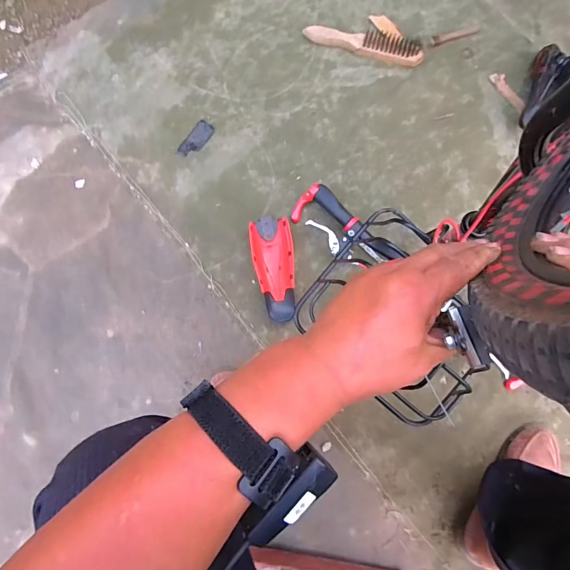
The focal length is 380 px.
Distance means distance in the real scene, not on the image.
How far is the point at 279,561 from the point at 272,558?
0.042ft

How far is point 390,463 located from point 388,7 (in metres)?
0.95

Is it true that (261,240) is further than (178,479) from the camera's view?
Yes

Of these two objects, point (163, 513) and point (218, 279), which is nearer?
point (163, 513)

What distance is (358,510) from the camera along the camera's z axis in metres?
0.69

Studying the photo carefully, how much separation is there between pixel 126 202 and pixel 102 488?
2.162 ft

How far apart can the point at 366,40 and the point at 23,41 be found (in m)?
0.73

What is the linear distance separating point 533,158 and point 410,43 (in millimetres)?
549

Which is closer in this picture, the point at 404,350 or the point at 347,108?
the point at 404,350

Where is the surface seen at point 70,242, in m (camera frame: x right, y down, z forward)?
(-0.423, -0.084, 0.753)

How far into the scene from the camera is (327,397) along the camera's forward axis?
0.786 ft

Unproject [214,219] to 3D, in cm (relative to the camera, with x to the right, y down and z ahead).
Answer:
(-14.1, -13.0, 76.3)

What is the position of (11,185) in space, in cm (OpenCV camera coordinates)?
(-54.6, -19.8, 76.3)

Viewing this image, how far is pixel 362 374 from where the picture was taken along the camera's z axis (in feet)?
0.79

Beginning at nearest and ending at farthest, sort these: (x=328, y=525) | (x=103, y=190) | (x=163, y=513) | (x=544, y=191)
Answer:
1. (x=163, y=513)
2. (x=544, y=191)
3. (x=328, y=525)
4. (x=103, y=190)

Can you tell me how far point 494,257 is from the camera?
268 millimetres

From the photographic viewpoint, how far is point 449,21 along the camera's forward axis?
2.792 feet

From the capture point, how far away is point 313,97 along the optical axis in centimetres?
80.7

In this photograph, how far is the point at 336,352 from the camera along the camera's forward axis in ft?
0.81

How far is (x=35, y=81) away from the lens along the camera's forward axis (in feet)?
2.61

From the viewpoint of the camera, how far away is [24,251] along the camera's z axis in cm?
74.7

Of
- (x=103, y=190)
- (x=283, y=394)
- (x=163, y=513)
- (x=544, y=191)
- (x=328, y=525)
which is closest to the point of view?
(x=163, y=513)

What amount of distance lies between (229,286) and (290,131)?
346 millimetres
